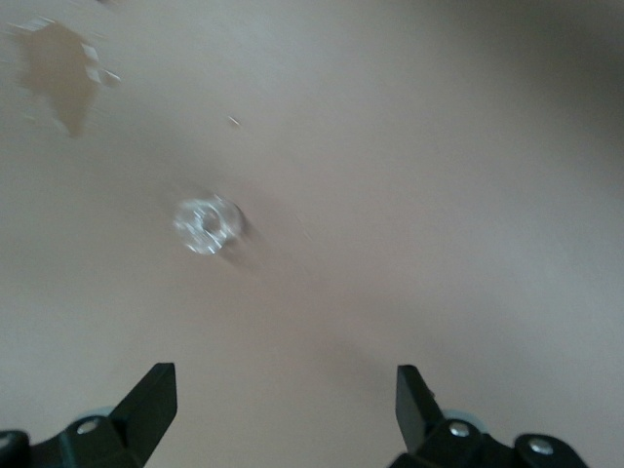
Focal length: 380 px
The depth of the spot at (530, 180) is 35.6cm.
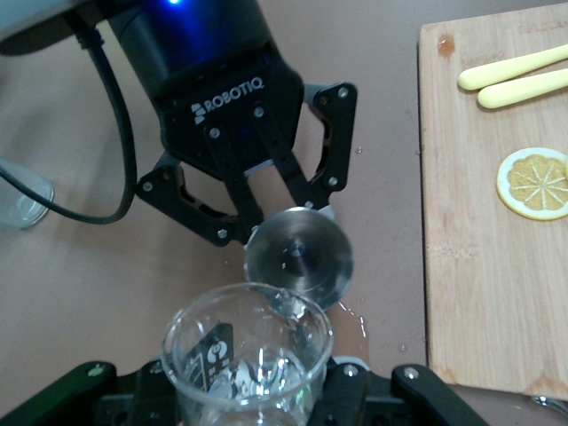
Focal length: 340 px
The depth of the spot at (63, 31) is 13.0cm.
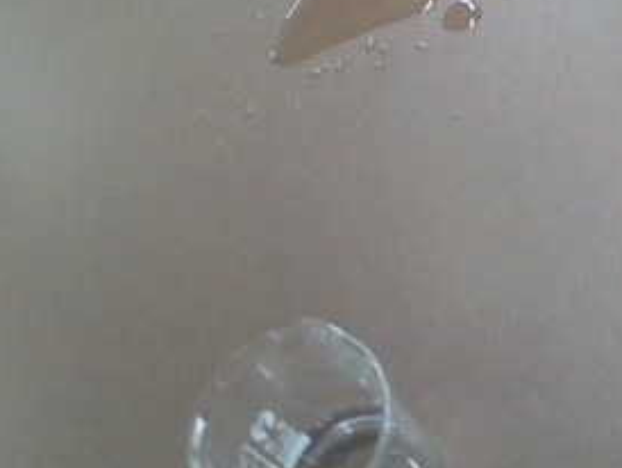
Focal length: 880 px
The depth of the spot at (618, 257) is 25.5cm.
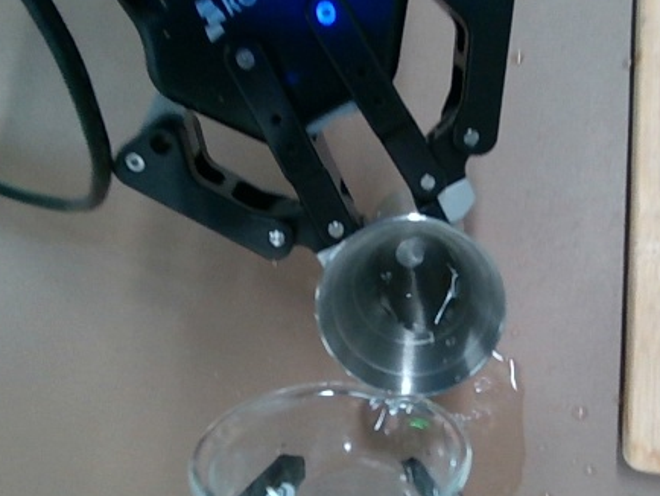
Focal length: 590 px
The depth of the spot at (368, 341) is 16.0cm.
